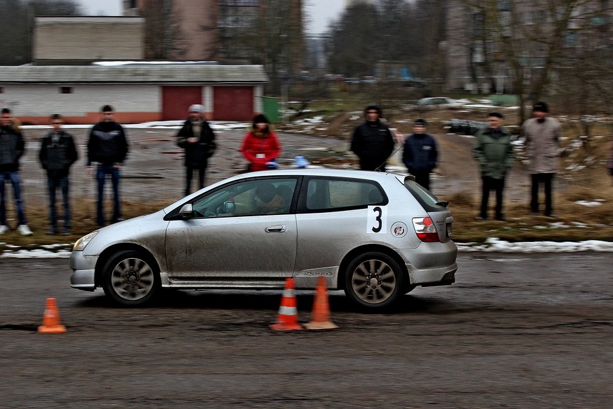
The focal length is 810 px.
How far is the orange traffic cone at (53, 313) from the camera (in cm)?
743.4
